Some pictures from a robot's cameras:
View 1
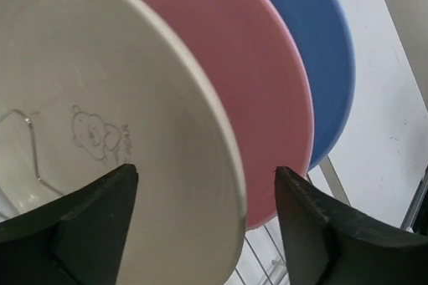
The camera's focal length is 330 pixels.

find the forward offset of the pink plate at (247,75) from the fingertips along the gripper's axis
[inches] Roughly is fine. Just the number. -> 2
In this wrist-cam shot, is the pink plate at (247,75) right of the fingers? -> yes
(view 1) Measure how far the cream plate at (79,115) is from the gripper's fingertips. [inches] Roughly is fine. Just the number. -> 3
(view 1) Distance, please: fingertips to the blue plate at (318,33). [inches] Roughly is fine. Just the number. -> 4
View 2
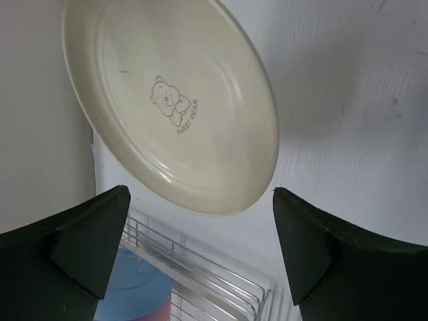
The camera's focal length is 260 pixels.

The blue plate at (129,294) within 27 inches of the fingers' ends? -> yes
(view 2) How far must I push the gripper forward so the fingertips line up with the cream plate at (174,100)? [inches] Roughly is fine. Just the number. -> 3
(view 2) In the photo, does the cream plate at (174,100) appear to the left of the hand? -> yes
